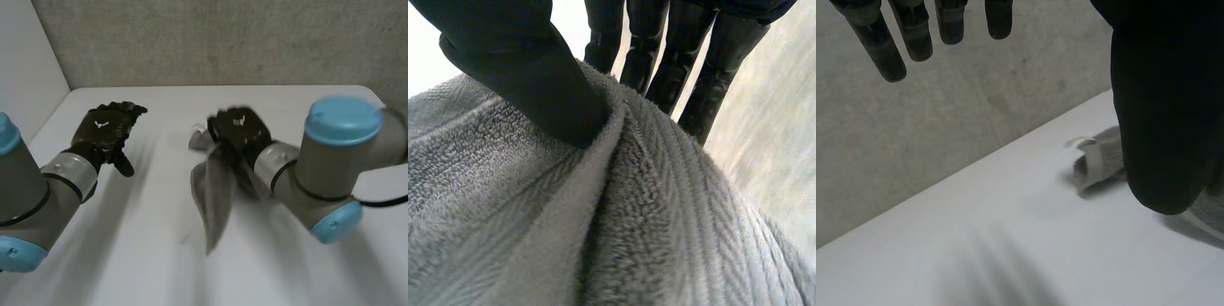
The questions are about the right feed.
Estimate how far from the lens the surface at column 879, row 119 is. Report lengths in mm. Answer in a sentence. -> The surface at column 879, row 119 sits 606 millimetres from the camera.
Camera-to-surface at column 1135, row 241 range? Report lengths in mm. Answer in a sentence. -> The distance between the lens and the surface at column 1135, row 241 is 289 millimetres.
Give me the range from the camera to the surface at column 908, row 234. Report lengths in mm. Answer in a sentence. -> The z-distance from the camera to the surface at column 908, row 234 is 496 millimetres.
is the surface at column 1028, row 258 further away than 800 millimetres from cam -> no
